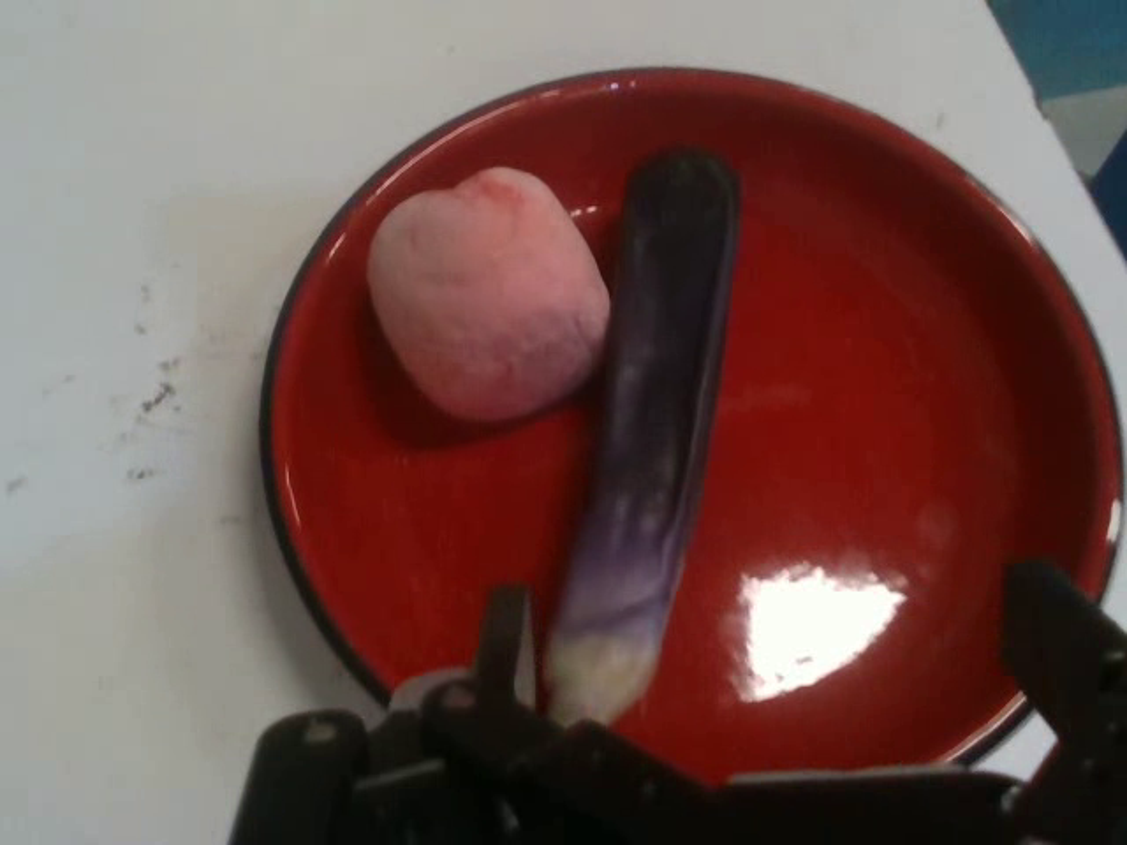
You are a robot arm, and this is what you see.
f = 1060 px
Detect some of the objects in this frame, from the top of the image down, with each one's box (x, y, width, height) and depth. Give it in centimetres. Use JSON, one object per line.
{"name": "red plate", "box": [261, 69, 861, 713], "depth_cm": 33.9}
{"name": "purple eggplant", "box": [546, 151, 194, 573], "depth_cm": 31.9}

